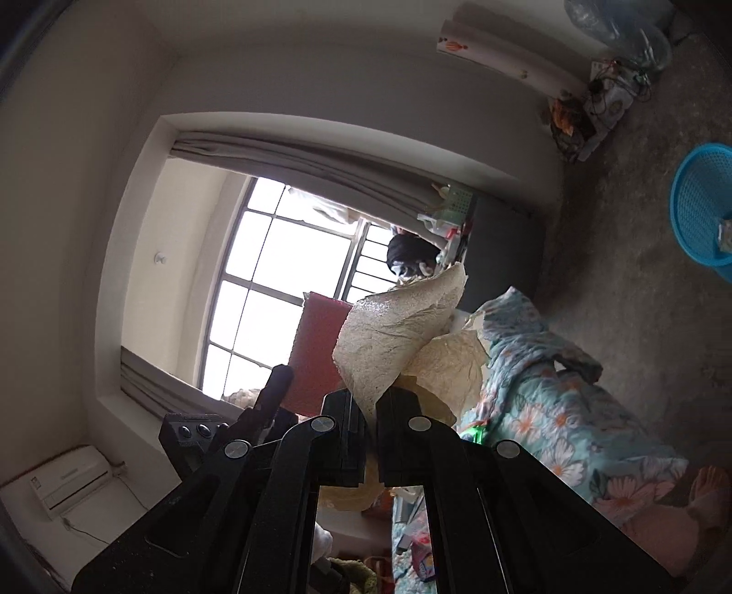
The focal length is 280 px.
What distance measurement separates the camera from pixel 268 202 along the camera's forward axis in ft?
8.959

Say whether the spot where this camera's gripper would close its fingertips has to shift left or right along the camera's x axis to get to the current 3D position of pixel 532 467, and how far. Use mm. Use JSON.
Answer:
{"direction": "right", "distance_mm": 42}

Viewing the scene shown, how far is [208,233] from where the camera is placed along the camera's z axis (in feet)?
8.846

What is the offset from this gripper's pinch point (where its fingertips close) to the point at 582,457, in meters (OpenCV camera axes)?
(0.208, 0.123, 0.061)

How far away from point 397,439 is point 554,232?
1391 mm

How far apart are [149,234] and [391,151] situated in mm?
2127

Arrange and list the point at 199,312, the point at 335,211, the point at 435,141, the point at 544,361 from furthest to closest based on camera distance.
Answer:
the point at 199,312, the point at 335,211, the point at 435,141, the point at 544,361

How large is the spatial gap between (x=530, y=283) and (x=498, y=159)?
2.010 ft

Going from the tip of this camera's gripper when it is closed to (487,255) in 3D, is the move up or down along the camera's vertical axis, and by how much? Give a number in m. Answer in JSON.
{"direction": "up", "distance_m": 0.242}

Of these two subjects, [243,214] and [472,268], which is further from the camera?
[243,214]

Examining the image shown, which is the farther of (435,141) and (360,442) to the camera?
(435,141)

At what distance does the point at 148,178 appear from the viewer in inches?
51.05

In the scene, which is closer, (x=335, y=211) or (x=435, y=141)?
(x=435, y=141)

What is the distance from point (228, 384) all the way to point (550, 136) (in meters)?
3.525

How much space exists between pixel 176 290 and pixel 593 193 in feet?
11.141

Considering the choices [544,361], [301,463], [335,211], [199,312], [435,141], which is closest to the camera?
[301,463]

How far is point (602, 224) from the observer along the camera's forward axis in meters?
0.761

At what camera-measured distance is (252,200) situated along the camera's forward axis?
2.738 metres

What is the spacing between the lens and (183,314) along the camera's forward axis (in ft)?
8.626

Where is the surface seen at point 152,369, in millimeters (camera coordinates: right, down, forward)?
(-1556, 486, 1450)

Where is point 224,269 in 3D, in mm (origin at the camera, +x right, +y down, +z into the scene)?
(-1647, -329, 2736)

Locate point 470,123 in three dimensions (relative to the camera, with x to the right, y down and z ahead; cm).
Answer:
(46.0, -85.0, 109.8)

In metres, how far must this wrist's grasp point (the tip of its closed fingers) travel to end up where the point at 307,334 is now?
0.102

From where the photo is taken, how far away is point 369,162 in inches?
56.48

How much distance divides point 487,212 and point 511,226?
0.468 ft

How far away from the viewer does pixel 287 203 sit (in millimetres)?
2713

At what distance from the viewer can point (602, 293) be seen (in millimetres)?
718
